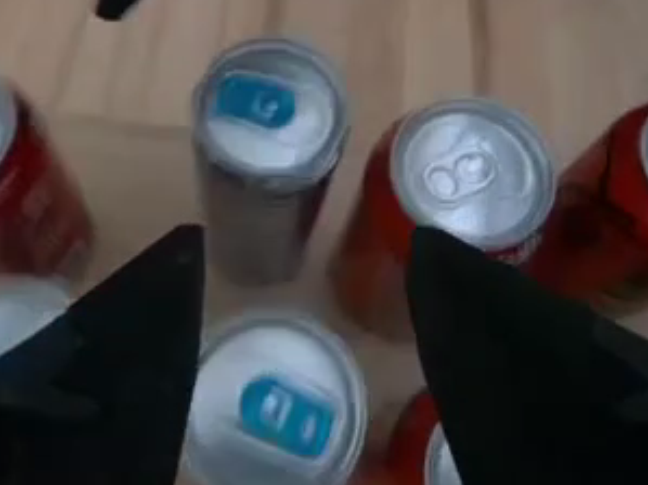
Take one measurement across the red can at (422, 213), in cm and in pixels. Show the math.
Physical span ≈ 5.8 cm
Opposite edges: (361, 192), (531, 252)
Span in the image = √((531 − 361)² + (252 − 192)²) = 180 px
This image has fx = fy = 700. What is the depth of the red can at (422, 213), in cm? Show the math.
Distance from the camera = focal length × physical span ÷ span in the image = 700 × 5.8 ÷ 180 = 22.6 cm
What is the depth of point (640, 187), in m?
0.233
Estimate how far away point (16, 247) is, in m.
0.269
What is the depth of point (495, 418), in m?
0.078
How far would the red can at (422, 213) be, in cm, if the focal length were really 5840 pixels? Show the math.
Distance from the camera = focal length × physical span ÷ span in the image = 5840 × 5.8 ÷ 180 = 188.2 cm
